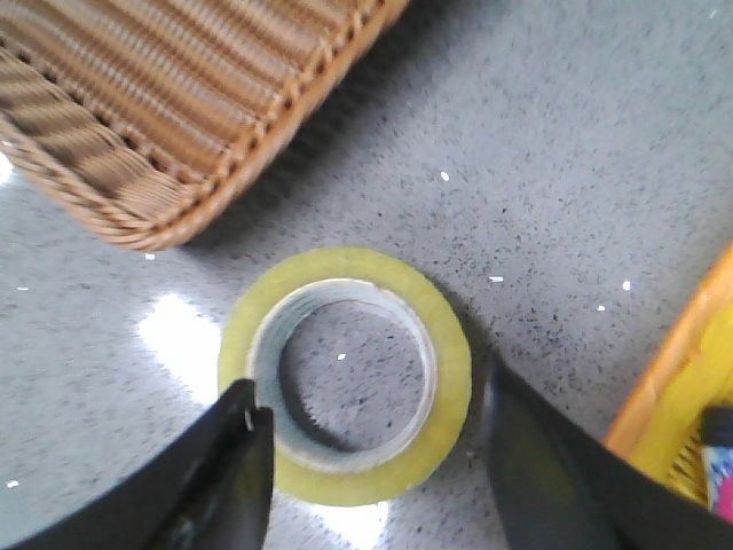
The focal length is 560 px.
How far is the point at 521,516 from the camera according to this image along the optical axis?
94 millimetres

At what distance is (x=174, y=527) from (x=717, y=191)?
31.5 centimetres

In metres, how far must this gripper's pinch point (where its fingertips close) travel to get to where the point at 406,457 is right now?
0.126

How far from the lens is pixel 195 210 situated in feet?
0.785

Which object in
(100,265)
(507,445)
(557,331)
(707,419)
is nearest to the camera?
(507,445)

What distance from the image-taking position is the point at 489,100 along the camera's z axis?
12.34 inches

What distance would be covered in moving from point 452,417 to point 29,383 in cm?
22.0

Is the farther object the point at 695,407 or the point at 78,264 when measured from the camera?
the point at 78,264

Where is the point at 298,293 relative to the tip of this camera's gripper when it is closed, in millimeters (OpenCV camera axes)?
(-32, -18, 133)

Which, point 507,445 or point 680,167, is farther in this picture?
point 680,167

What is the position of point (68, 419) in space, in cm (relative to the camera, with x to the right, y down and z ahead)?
(-15.1, 8.1, 29.1)

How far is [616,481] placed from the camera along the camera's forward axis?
73 mm

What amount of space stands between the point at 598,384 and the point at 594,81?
16.3 centimetres

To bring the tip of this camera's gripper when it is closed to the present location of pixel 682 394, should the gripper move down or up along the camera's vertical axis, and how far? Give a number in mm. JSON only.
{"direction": "down", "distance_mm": 23}

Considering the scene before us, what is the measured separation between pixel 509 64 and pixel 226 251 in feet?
0.616

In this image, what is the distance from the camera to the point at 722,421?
0.766ft

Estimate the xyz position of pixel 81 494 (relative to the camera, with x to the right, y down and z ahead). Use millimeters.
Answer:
(-140, 116, 283)

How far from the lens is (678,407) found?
0.778ft

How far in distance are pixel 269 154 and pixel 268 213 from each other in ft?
0.223

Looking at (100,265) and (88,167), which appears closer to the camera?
(88,167)

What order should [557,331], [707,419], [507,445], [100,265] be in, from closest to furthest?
[507,445], [707,419], [557,331], [100,265]

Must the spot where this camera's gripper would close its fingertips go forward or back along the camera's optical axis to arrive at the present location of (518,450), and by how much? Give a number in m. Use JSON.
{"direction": "back", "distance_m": 0.024}

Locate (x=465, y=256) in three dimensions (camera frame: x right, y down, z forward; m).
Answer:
(0.054, -0.003, 0.297)

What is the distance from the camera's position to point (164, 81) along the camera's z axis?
12.26 inches

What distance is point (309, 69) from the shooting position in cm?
24.9

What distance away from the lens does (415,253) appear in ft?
0.980

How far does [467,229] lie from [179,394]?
0.566 ft
